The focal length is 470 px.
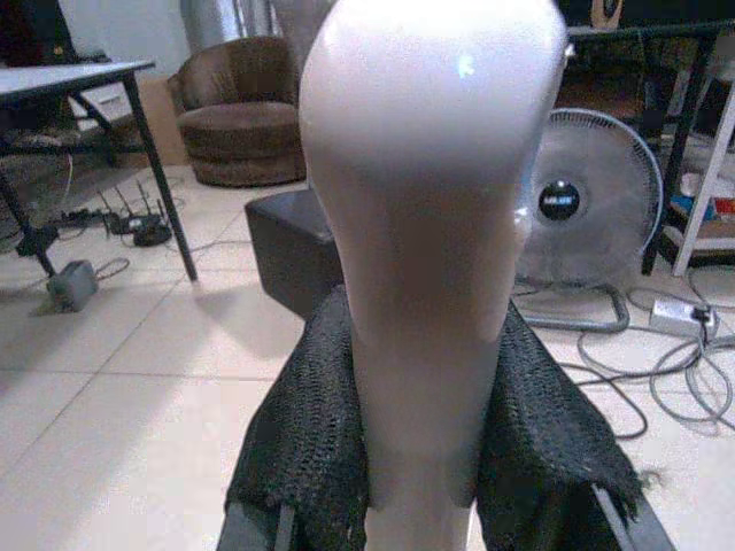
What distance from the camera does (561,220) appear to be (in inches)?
41.07

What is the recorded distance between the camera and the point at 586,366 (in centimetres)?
100.6

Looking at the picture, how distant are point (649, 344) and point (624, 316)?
0.332 feet

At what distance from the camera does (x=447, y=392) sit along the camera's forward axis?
0.06 meters

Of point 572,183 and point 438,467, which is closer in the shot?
point 438,467

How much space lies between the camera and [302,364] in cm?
6.6

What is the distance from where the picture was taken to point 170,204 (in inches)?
50.75

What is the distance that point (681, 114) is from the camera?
110.1 cm

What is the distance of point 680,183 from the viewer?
4.368 ft

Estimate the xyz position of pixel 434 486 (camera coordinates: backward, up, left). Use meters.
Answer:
(-0.069, -0.031, -0.009)

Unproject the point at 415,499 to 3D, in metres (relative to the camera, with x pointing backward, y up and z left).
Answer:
(-0.071, -0.033, -0.007)

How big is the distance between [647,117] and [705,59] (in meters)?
0.15

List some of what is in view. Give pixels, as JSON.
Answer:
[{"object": "broom handle", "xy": [431, 231]}]

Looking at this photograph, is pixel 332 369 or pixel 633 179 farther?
pixel 633 179

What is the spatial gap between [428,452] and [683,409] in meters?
1.05

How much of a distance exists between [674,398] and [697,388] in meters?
0.06

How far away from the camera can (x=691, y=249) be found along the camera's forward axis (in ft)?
4.09

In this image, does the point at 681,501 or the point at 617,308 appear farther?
the point at 617,308
